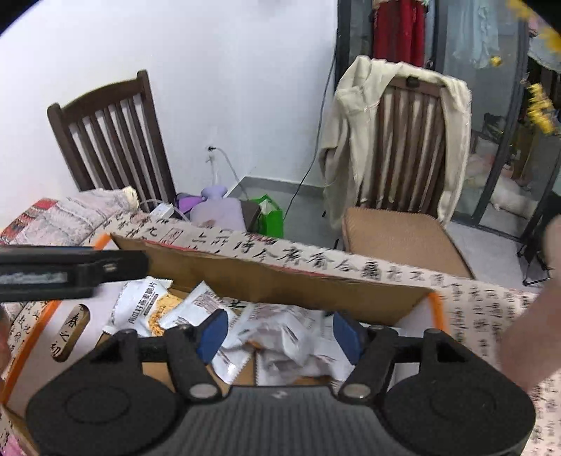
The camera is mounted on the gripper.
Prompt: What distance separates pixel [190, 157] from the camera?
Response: roughly 1.108 m

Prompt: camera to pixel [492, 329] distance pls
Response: roughly 0.211 m

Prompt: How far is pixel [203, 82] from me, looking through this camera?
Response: roughly 1.000 m

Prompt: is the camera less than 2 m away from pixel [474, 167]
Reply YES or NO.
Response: YES

